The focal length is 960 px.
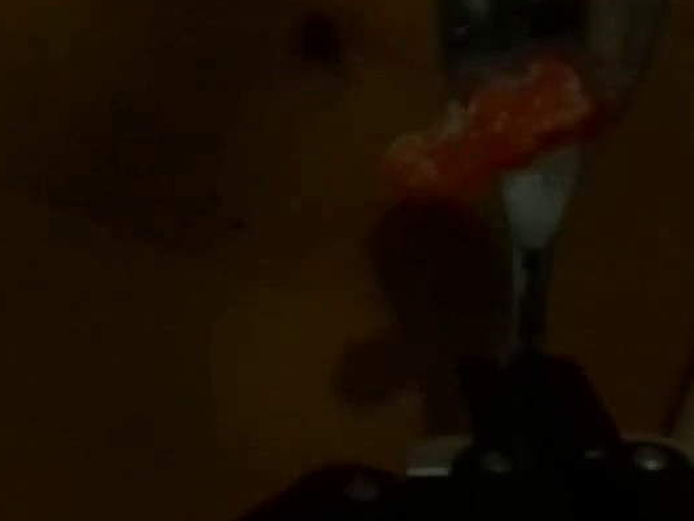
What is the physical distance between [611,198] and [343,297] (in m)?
0.059

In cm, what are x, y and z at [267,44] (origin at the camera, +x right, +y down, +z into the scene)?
(-1.5, -4.2, 18.9)

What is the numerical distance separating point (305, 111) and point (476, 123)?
0.062 meters

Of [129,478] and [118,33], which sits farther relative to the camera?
[129,478]

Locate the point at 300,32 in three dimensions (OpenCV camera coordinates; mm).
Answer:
(-9, -44, 188)

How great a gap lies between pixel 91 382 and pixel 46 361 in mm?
11

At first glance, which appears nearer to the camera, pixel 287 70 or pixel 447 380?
pixel 287 70

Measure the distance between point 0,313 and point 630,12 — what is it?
0.144 metres

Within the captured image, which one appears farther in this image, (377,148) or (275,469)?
(275,469)

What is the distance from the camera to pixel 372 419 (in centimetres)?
21.5

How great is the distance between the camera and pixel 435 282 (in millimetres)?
204

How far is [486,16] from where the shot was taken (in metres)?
0.134

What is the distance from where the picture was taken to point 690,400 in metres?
0.211

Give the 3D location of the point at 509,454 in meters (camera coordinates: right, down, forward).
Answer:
(0.022, 0.026, 0.128)

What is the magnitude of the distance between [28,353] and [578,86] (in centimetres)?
13.6

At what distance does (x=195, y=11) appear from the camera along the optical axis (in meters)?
0.187

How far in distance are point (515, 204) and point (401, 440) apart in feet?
0.291

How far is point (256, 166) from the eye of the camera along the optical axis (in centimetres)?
19.7

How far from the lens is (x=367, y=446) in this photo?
0.217 meters

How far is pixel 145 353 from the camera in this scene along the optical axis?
0.691 ft

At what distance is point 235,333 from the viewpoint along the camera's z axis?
0.209 meters
